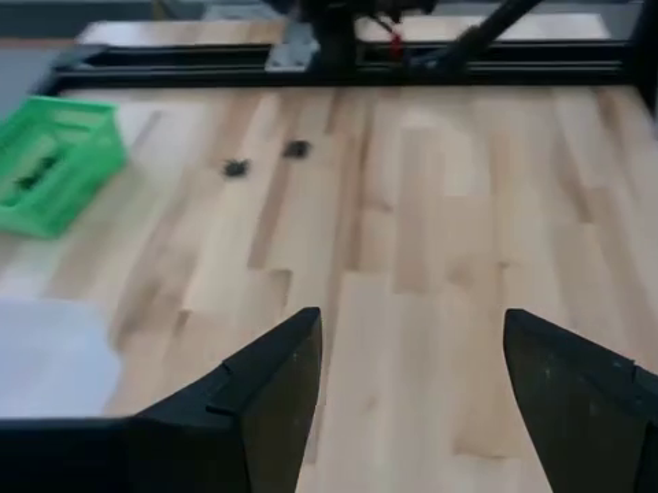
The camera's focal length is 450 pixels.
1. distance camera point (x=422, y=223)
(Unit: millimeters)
401 millimeters
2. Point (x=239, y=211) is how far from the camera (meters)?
0.441 meters
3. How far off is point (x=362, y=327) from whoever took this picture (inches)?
13.6 inches
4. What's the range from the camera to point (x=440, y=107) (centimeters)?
50.4 centimeters
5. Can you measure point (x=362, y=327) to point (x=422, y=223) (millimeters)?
118 millimeters
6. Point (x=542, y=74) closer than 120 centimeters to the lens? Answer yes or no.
yes
